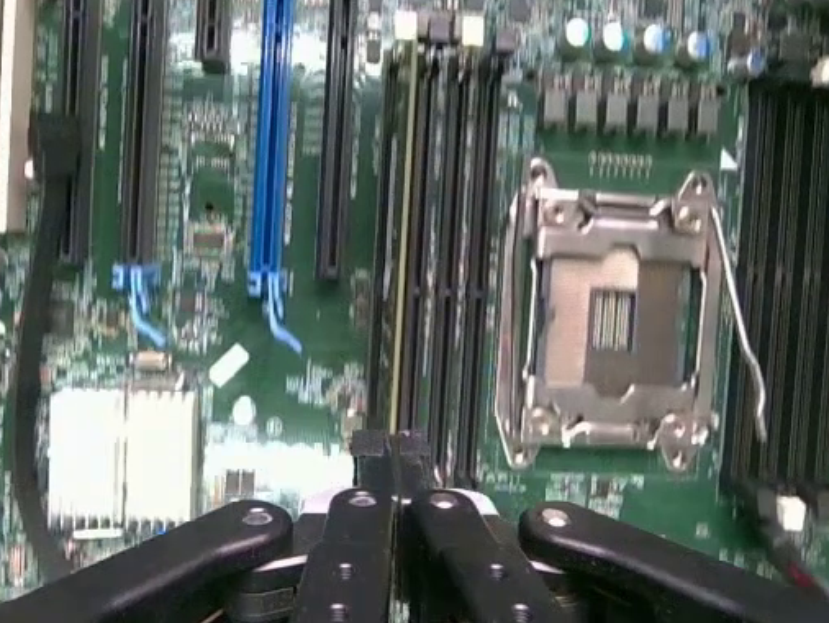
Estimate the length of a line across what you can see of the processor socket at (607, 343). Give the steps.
Physical size ≈ 8.4 cm
Endpoints: (603, 445), (615, 194)
Apparent size = sqrt((615 - 603)^2 + (445 - 194)^2) = 251 px
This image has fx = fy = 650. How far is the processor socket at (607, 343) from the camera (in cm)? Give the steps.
Depth = focal length * physical size / apparent size = 650 * 8.4 / 251 = 21.8 cm
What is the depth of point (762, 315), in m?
0.218
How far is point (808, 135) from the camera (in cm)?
21.7
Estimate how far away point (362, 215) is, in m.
0.211
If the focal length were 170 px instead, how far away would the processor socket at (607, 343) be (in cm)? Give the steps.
Depth = focal length * physical size / apparent size = 170 * 8.4 / 251 = 5.7 cm
